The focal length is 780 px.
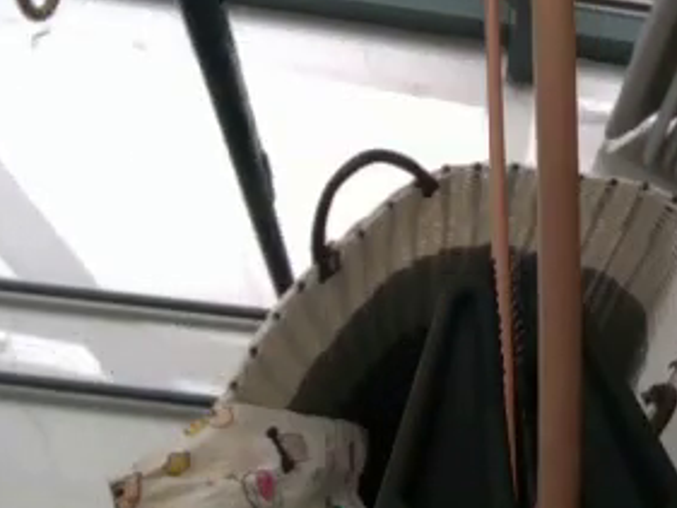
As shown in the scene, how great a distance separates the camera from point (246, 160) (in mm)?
693

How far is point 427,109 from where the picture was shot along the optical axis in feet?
4.45

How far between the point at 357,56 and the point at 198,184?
1.205 feet

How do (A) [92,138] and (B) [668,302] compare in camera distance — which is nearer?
(B) [668,302]

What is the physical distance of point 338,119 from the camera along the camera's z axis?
135.8 centimetres

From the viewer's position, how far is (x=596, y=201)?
784mm

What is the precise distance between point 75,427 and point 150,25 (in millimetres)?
737

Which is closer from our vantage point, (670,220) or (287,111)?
(670,220)

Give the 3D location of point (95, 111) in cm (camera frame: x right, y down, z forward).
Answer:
(-40.5, -23.9, 139.5)

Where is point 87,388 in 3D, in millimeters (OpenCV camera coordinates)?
(-352, 194, 1149)

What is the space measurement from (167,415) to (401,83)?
0.69 m

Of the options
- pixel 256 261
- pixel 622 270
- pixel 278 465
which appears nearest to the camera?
pixel 278 465

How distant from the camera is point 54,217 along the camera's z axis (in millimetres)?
1305

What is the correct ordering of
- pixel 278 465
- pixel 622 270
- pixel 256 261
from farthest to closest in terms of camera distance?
pixel 256 261
pixel 622 270
pixel 278 465

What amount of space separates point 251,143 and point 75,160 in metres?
0.77

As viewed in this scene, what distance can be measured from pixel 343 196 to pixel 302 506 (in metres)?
0.66

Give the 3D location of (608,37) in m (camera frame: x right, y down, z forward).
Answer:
(0.473, -0.379, 1.331)

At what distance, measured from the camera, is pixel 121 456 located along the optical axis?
111.7cm

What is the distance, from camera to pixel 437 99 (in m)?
1.36

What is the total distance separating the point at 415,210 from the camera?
79.3 centimetres

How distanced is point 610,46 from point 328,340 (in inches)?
33.24

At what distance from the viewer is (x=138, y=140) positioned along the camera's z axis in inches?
53.60
